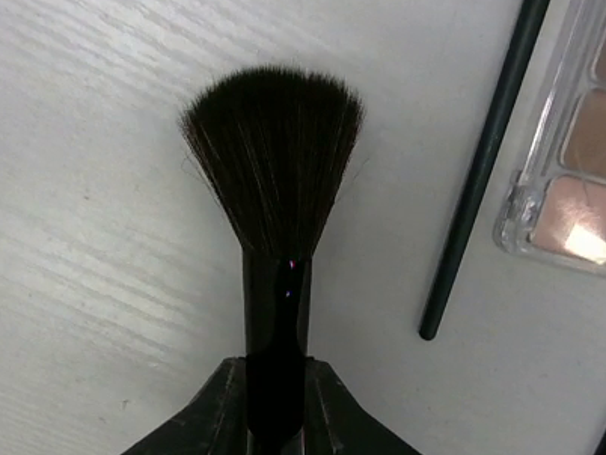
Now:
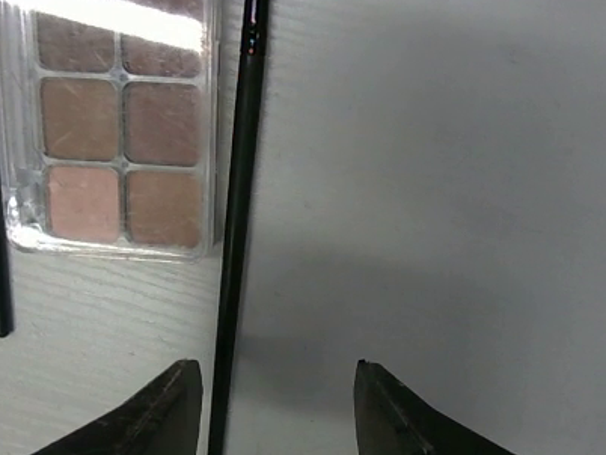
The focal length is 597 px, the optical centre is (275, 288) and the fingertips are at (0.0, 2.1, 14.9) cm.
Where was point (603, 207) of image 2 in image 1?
out of view
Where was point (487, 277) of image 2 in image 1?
out of view
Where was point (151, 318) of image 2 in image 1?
[585, 342]
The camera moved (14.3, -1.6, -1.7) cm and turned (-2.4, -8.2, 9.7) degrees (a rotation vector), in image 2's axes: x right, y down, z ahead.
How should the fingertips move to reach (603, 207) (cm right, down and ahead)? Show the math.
In image 1: out of view, so can't triangulate
Estimated depth ≈ 14.9 cm
Right of the camera = (x − centre x) × depth ÷ focal length = (603 − 275) × 14.9 ÷ 597 = 8.2 cm
Down from the camera = (y − centre y) × depth ÷ focal length = (207 − 288) × 14.9 ÷ 597 = -2.0 cm
From the fingertips = (right, down, depth) − fingertips = (8.2, -2.0, 14.9) − (0.0, 2.1, 14.9) = (8.2, -4.1, 0.0) cm
Would closing now pinch that exact spot? no
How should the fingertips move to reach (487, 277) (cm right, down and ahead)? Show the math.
In image 1: out of view, so can't triangulate
Estimated depth ≈ 15.7 cm
Right of the camera = (x − centre x) × depth ÷ focal length = (487 − 275) × 15.7 ÷ 597 = 5.6 cm
Down from the camera = (y − centre y) × depth ÷ focal length = (277 − 288) × 15.7 ÷ 597 = -0.3 cm
From the fingertips = (right, down, depth) − fingertips = (5.6, -0.3, 15.7) − (0.0, 2.1, 14.9) = (5.6, -2.4, 0.8) cm
Would closing now pinch that exact spot? no
